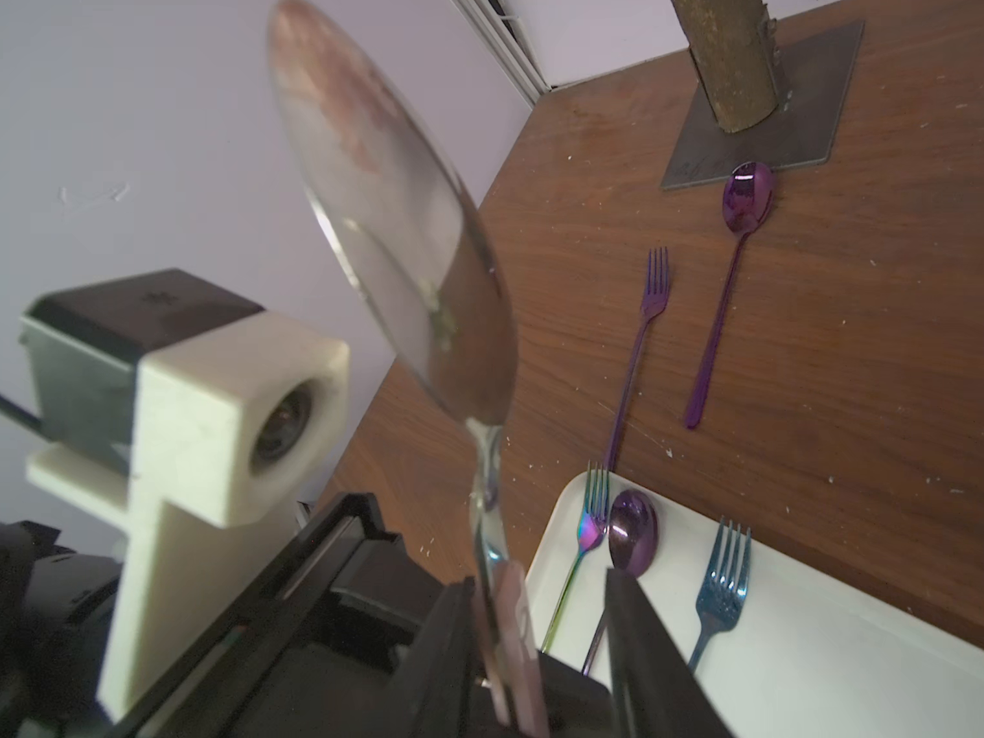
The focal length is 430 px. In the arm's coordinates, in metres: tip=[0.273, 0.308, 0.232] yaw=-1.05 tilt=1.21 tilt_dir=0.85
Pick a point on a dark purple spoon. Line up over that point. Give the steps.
Dark purple spoon: at (634, 518)
Where the gripper would land: (790, 656)
Error right in the picture ≈ -0.064 m
Error up in the picture ≈ 0.071 m
Picture right, in the arm's axes = (cos(yaw), sin(yaw)) = (cos(-1.05), sin(-1.05)) = (0.498, -0.867)
Picture up, in the arm's axes = (-sin(yaw), cos(yaw)) = (0.867, 0.498)
Move = error right × picture right + error up × picture up = -0.064 × (0.498, -0.867) + 0.071 × (0.867, 0.498) = (0.030, 0.091) m
Goal = tip + move = (0.273, 0.308) + (0.030, 0.091) = (0.303, 0.399) m
Distance to move = √(0.030² + 0.091²) = 0.096 m
Already lined up (within 0.02 m)? 0.096 ≥ 0.02, so no
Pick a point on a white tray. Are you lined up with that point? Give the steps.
White tray: at (828, 667)
Where the gripper would land: (790, 656)
Error right in the picture ≈ 0.015 m
Error up in the picture ≈ -0.004 m
Picture right, in the arm's axes = (cos(yaw), sin(yaw)) = (cos(-1.05), sin(-1.05)) = (0.498, -0.867)
Picture up, in the arm's axes = (-sin(yaw), cos(yaw)) = (0.867, 0.498)
Move = error right × picture right + error up × picture up = 0.015 × (0.498, -0.867) + (-0.004) × (0.867, 0.498) = (0.004, -0.015) m
Goal = tip + move = (0.273, 0.308) + (0.004, -0.015) = (0.277, 0.293) m
Distance to move = √(0.004² + (-0.015)²) = 0.016 m
Lined up (within 0.02 m)? 0.016 < 0.02, so yes
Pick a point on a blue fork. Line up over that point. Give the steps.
Blue fork: at (725, 583)
Where the gripper would land: (790, 656)
Error right in the picture ≈ -0.023 m
Error up in the picture ≈ 0.034 m
Picture right, in the arm's axes = (cos(yaw), sin(yaw)) = (cos(-1.05), sin(-1.05)) = (0.498, -0.867)
Picture up, in the arm's axes = (-sin(yaw), cos(yaw)) = (0.867, 0.498)
Move = error right × picture right + error up × picture up = -0.023 × (0.498, -0.867) + 0.034 × (0.867, 0.498) = (0.018, 0.037) m
Goal = tip + move = (0.273, 0.308) + (0.018, 0.037) = (0.291, 0.345) m
Distance to move = √(0.018² + 0.037²) = 0.041 m
Already lined up (within 0.02 m)? 0.041 ≥ 0.02, so no
